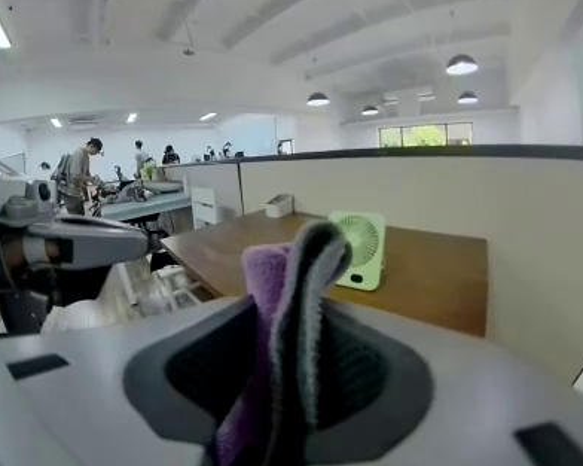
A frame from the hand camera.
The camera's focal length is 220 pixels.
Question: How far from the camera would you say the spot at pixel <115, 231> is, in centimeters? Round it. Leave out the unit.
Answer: 16

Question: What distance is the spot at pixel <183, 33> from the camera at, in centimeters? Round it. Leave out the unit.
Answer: 287

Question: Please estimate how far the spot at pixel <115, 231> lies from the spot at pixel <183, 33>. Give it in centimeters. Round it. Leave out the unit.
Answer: 491

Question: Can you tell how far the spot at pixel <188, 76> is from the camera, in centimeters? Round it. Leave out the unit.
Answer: 370

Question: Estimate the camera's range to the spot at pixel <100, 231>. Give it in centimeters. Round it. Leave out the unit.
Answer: 15

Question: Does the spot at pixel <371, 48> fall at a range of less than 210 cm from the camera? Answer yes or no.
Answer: No.

